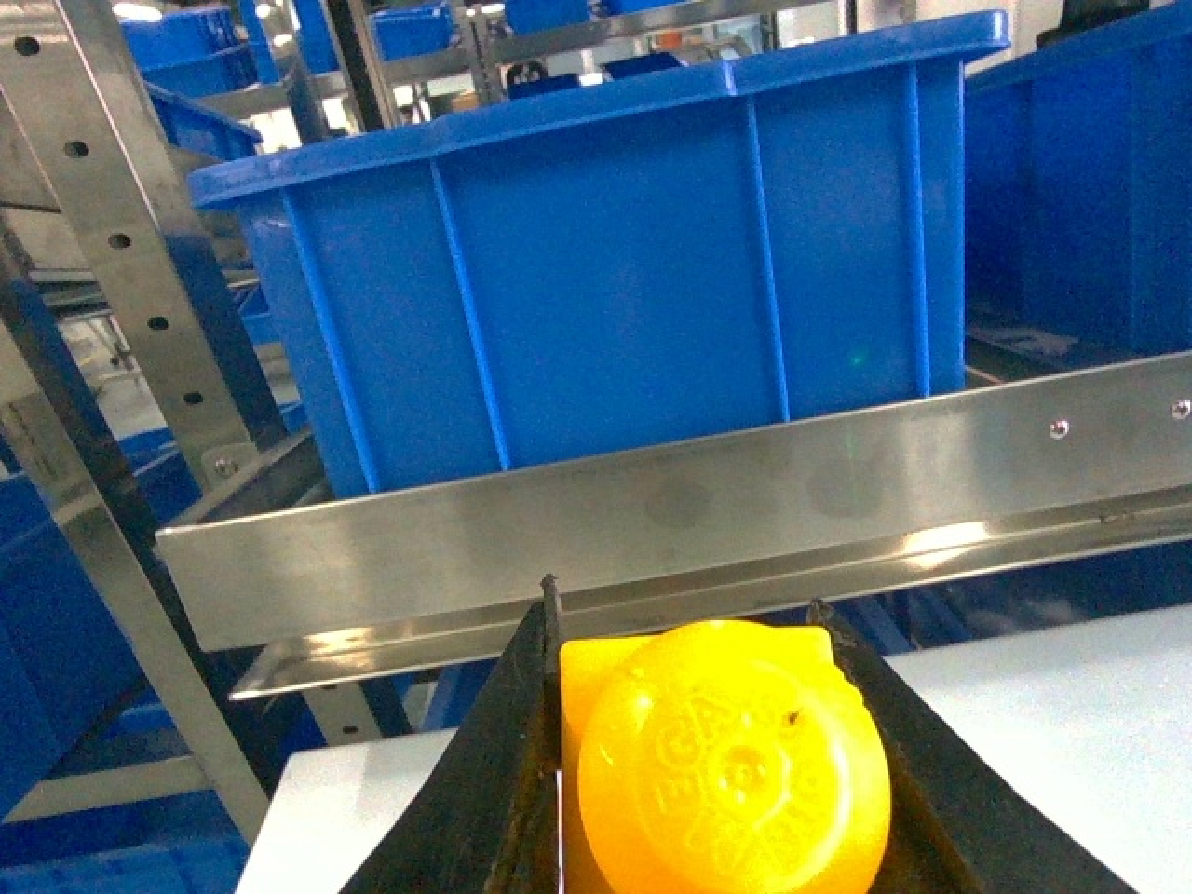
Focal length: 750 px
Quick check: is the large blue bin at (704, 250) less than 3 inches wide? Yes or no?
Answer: No.
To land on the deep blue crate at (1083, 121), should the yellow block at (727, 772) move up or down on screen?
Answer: Up.
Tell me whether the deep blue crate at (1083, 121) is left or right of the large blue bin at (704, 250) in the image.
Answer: Right.
